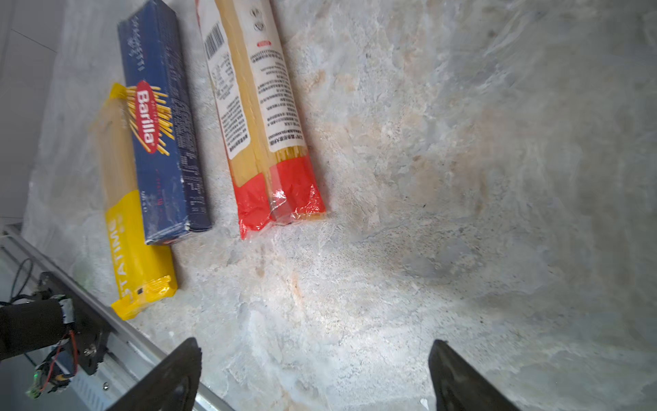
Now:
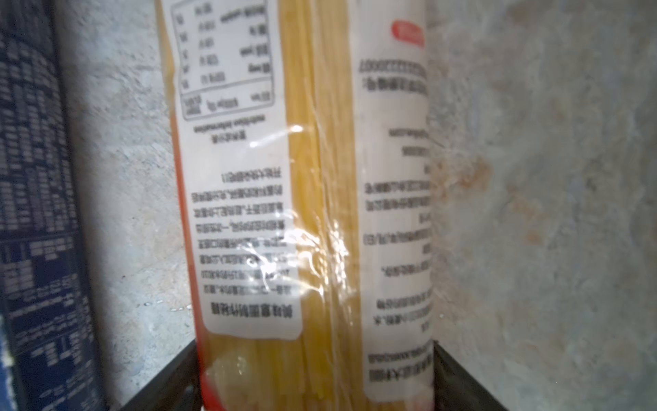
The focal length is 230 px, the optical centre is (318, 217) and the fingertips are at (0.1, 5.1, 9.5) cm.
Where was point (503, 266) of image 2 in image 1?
[341, 106]
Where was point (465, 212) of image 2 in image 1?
[319, 92]
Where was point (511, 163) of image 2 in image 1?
[332, 65]
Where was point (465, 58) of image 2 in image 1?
[305, 40]
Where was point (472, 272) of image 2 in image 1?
[328, 114]
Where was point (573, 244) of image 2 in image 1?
[368, 83]
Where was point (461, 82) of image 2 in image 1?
[306, 48]
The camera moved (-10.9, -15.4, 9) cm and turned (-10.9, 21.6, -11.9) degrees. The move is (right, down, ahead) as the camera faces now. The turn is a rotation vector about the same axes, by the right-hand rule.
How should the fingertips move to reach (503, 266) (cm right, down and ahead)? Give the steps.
In image 1: (341, 106)
Lens distortion: small, but non-square pixels can throw off triangulation
Depth ≈ 9.7 cm
Right of the camera ≈ 7.8 cm
Down from the camera ≈ 1.9 cm
Offset = (right, down, depth) - fingertips = (7.8, 1.9, 9.7) - (0.1, 5.1, 9.5) = (7.7, -3.2, 0.2) cm
Would the fingertips close on that exact spot? no
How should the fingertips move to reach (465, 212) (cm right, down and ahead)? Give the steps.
In image 1: (319, 92)
Lens distortion: small
Without the rotation = (319, 92) rotated by (10.9, -21.6, 11.9) degrees = (260, 12)
Shift in x = 260 - 465 = -205 px
Pixels from centre = 260 - 318 = -58 px
Depth = (focal length * move right - pixels from centre * move ahead) / shift = (230 * (-10.9) - (-58) * 9) / (-205) = (-2507 - (-522)) / (-205) = -1985 / (-205) = 9.7 cm
Right of the camera = (x - centre x) * depth / focal length = (465 - 318) * 9.7 / 230 = 6.2 cm
Down from the camera = (y - centre y) * depth / focal length = (212 - 217) * 9.7 / 230 = -0.2 cm
Offset = (right, down, depth) - fingertips = (6.2, -0.2, 9.7) - (0.1, 5.1, 9.5) = (6.1, -5.3, 0.2) cm
Would the fingertips close on that exact spot? no
